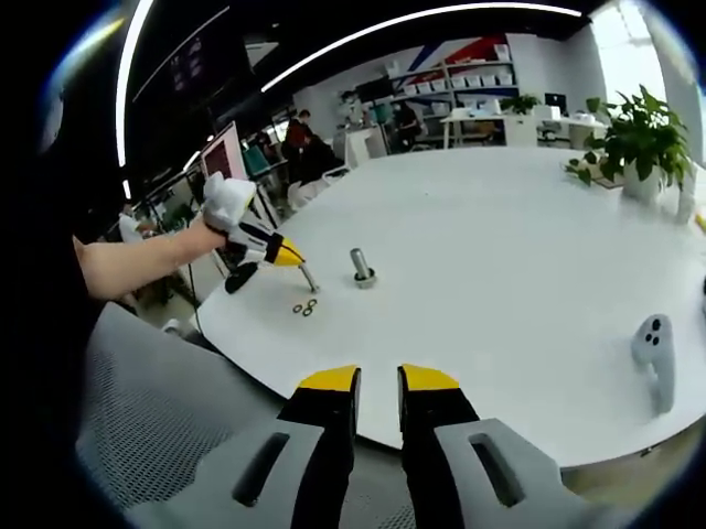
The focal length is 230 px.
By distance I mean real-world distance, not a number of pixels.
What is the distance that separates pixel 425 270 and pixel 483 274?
0.324ft

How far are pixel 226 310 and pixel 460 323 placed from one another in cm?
49.3

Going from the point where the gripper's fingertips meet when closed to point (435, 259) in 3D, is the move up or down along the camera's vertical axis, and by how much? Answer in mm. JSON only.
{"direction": "up", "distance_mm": 61}

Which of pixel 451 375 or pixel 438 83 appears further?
pixel 438 83

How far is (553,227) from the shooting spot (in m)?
0.36

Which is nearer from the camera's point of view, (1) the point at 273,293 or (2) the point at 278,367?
(2) the point at 278,367

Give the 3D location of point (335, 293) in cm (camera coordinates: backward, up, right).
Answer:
(-40.3, -5.4, -5.9)

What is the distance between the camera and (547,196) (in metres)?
0.45

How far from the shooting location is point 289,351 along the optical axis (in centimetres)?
32.4

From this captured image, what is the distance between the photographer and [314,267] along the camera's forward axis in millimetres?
494

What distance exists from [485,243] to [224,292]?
63.3cm

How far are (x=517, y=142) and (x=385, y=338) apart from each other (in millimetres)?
3169

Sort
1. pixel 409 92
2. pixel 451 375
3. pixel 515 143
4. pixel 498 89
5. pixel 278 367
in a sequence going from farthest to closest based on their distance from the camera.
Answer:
1. pixel 409 92
2. pixel 498 89
3. pixel 515 143
4. pixel 278 367
5. pixel 451 375

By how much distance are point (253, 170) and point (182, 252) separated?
181.1 centimetres

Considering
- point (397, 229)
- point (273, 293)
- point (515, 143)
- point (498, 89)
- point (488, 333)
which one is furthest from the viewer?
point (498, 89)

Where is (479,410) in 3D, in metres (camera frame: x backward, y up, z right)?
(-0.184, -0.151, 0.112)

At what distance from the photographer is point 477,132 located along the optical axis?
397.6cm

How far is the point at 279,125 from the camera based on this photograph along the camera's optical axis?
4685 mm

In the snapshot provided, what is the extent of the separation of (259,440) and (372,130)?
4621 mm

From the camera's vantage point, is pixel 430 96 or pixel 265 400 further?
pixel 430 96

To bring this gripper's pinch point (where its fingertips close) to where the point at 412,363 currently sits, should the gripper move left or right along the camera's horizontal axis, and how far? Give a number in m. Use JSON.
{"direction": "right", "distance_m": 0.039}

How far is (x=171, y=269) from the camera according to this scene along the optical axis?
0.28 meters

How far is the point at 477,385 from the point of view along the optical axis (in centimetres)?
20.7

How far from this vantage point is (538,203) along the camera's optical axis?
0.44 meters

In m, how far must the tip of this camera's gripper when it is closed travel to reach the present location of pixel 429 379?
0.04

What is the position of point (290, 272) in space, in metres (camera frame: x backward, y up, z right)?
(-0.507, -0.022, -0.180)

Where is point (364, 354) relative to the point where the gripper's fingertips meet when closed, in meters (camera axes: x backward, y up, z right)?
(-0.160, -0.064, -0.018)
